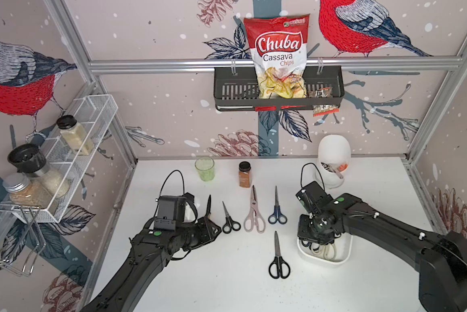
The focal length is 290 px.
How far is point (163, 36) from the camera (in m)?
0.905
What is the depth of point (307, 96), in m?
0.933
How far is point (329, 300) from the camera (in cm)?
87.0
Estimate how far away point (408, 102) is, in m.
1.109
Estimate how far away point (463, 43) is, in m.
0.911
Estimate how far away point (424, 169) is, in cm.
121.4
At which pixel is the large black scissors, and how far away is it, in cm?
(279, 268), 91.5 cm
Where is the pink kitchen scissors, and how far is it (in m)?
(255, 219), 1.038 m
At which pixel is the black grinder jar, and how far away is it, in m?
(28, 159), 0.623 m
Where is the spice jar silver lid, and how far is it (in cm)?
(18, 183), 59.0 cm
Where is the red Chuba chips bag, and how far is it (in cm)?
(279, 44), 82.1 cm
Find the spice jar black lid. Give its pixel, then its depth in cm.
(71, 129), 74.0 cm
